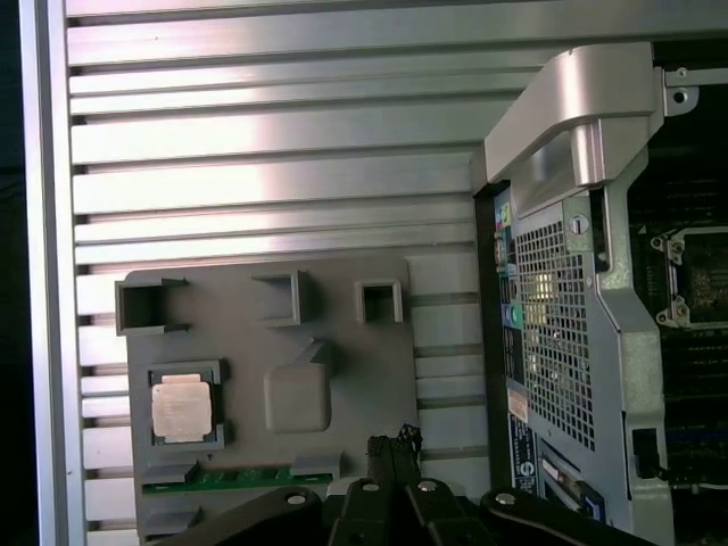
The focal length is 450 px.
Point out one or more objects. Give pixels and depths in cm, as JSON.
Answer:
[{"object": "black-framed motherboard socket", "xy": [697, 274], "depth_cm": 32.9}, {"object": "grey holder tray", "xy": [341, 330], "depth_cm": 34.5}, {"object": "cpu", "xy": [181, 411], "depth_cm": 32.7}, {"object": "green module", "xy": [228, 479], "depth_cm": 32.5}]

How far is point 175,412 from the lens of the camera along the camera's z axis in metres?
0.33

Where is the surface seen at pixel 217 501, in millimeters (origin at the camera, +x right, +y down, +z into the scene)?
(-110, 169, 340)

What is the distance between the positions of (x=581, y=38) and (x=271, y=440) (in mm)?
397

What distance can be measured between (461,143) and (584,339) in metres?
0.20

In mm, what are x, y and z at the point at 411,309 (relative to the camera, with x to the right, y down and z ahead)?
(38, 24, 351)

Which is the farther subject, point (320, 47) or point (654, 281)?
point (320, 47)

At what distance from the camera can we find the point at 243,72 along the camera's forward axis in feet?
1.17

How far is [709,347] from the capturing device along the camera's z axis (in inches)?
12.94

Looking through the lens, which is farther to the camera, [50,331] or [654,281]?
[50,331]

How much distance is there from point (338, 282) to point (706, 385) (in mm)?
283

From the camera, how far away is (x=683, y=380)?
0.33 meters

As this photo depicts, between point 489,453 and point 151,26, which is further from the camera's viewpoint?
point 151,26

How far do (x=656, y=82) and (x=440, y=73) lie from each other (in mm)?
197

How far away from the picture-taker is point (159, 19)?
0.36m

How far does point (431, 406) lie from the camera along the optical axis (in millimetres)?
350

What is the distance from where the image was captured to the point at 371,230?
0.35 meters

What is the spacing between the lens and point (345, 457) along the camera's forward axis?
34.2cm
